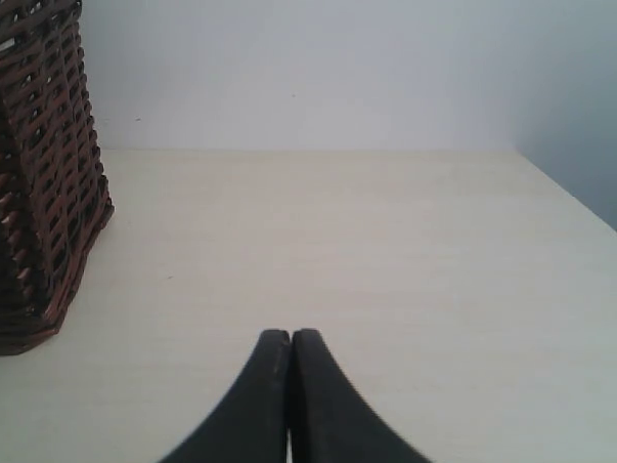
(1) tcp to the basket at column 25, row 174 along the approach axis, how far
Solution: approx. 217 millimetres
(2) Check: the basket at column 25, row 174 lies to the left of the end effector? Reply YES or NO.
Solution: YES
